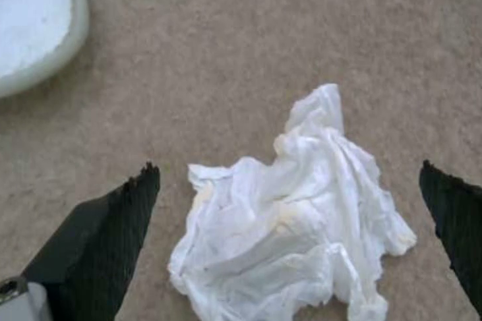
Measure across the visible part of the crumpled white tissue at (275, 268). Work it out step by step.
True size ≈ 11.2 cm
Endpoints: (194, 311), (395, 205)
Size in the image = sqrt((395 - 194)^2 + (311 - 205)^2) = 227 px
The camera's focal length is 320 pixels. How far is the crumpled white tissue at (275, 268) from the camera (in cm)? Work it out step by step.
Distance = focal length * true size / size in the image = 320 * 11.2 / 227 = 15.8 cm
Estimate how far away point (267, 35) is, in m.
0.219
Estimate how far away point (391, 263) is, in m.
0.170
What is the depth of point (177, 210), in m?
0.172
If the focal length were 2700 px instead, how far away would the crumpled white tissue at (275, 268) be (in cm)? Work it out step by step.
Distance = focal length * true size / size in the image = 2700 * 11.2 / 227 = 133.2 cm
